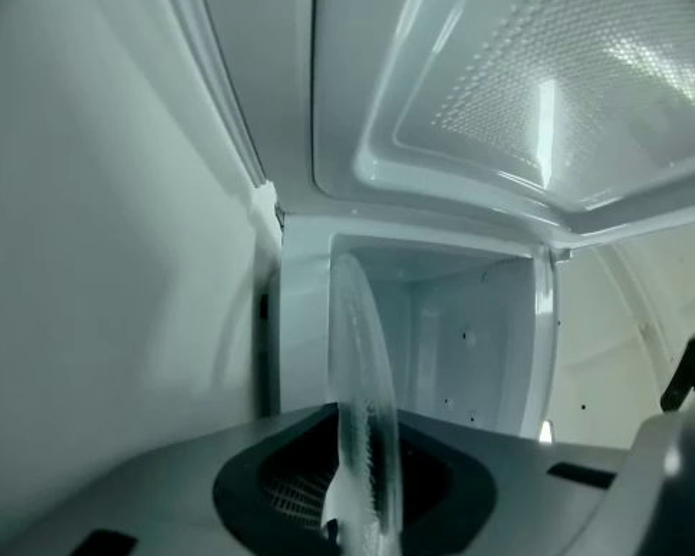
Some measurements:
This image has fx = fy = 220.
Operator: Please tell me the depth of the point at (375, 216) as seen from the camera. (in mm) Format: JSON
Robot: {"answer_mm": 121}
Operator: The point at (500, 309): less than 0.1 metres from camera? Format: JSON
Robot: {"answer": false}
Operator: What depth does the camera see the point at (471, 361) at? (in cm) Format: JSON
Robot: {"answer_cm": 24.9}
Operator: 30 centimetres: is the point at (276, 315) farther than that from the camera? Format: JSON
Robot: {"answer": false}
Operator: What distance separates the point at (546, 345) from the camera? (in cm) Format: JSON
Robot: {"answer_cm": 14.6}
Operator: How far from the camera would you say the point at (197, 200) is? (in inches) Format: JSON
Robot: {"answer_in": 2.6}
